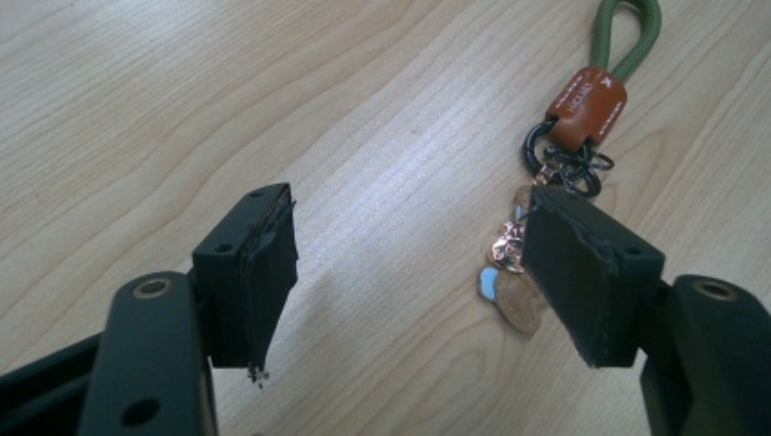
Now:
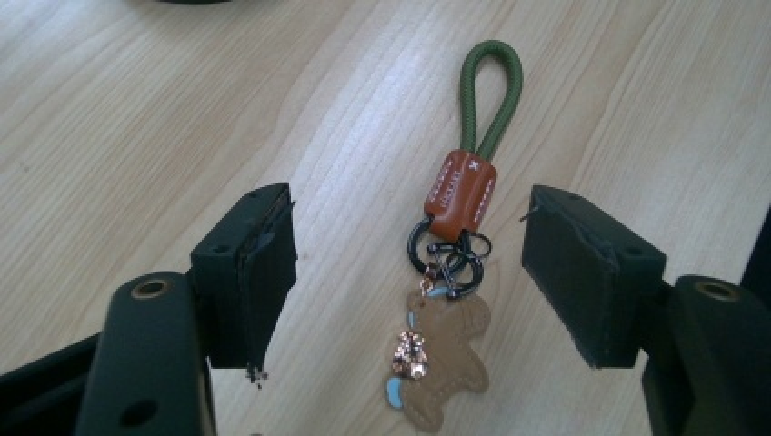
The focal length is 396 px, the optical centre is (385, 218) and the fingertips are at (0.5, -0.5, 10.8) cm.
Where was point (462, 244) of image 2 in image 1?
[583, 153]
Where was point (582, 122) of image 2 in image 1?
[716, 82]
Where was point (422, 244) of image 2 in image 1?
[540, 146]
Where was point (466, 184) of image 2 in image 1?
[596, 97]
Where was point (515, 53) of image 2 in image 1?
[656, 3]
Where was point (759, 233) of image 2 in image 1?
out of view
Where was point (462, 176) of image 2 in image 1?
[593, 88]
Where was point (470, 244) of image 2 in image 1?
[591, 156]
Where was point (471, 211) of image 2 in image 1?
[598, 123]
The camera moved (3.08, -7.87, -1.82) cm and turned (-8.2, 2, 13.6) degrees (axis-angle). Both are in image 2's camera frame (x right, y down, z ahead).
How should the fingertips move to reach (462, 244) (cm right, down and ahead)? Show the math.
In image 1: (583, 153)
Lens distortion: small
Without the rotation = (583, 153) rotated by (8.2, -2, -13.6) degrees = (546, 50)
Parallax in y = 50 − 244 = -194 px
Pixels from centre = 50 − 218 = -168 px
Depth = (focal length × move down − pixels from centre × move ahead) / parallax = (396 × (-7.87) − (-168) × (-1.82)) / (-194) = (-3116.52 − 305.76) / (-194) = -3422.28 / (-194) = 17.6 cm
Right of the camera = (x − centre x) × depth / focal length = (462 − 385) × 17.6 / 396 = 3.4 cm
Down from the camera = (y − centre y) × depth / focal length = (244 − 218) × 17.6 / 396 = 1.2 cm
From the fingertips = (right, down, depth) − fingertips = (3.4, 1.2, 17.6) − (0.5, -0.5, 10.8) = (2.9, 1.7, 6.8) cm
If I closed now, would that point be between the fingertips? no
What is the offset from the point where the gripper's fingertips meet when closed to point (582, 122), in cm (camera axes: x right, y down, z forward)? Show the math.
In image 1: (716, 82)
Lens distortion: small
Without the rotation = (716, 82) rotated by (8.2, -2, -13.6) degrees = (668, -58)
Parallax in y = -58 − 122 = -180 px
Pixels from centre = -58 − 218 = -276 px
Depth = (focal length × move down − pixels from centre × move ahead) / parallax = (396 × (-7.87) − (-276) × (-1.82)) / (-180) = (-3116.52 − 502.32) / (-180) = -3618.84 / (-180) = 20.1 cm
Right of the camera = (x − centre x) × depth / focal length = (582 − 385) × 20.1 / 396 = 10.0 cm
Down from the camera = (y − centre y) × depth / focal length = (122 − 218) × 20.1 / 396 = -4.9 cm
From the fingertips = (right, down, depth) − fingertips = (10.0, -4.9, 20.1) − (0.5, -0.5, 10.8) = (9.5, -4.4, 9.3) cm
If I closed now, would that point be between the fingertips? no
